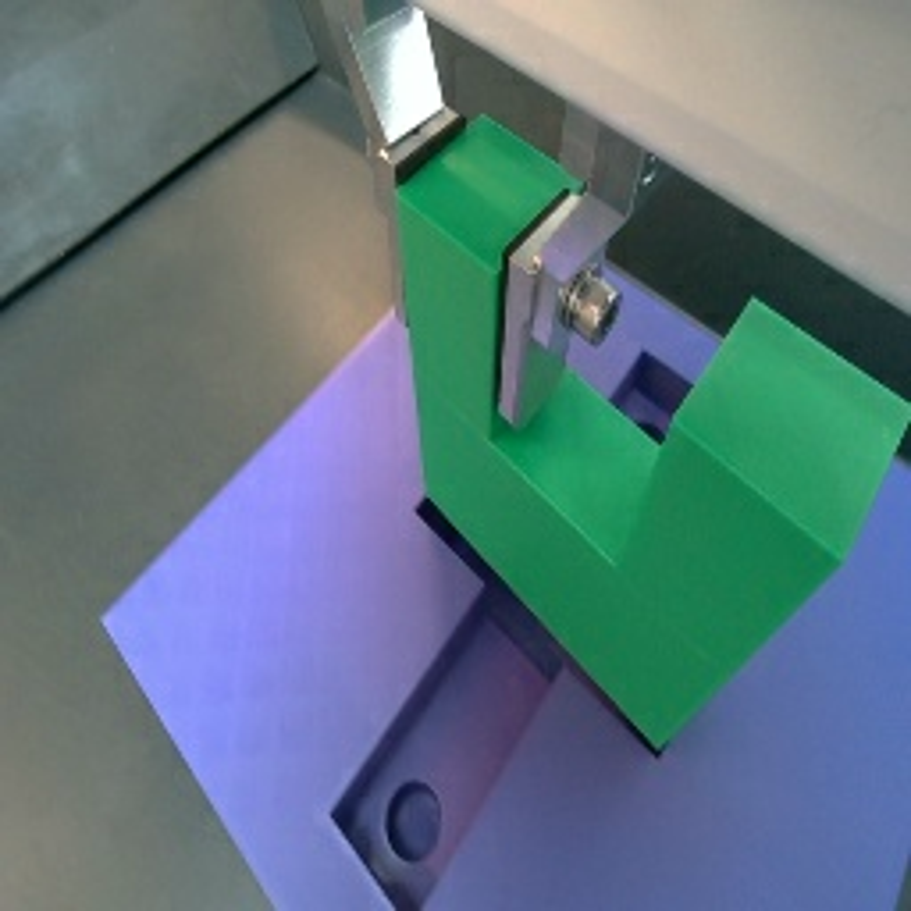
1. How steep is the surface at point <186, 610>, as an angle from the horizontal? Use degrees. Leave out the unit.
0
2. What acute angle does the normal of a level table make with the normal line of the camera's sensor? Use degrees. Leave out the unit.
34
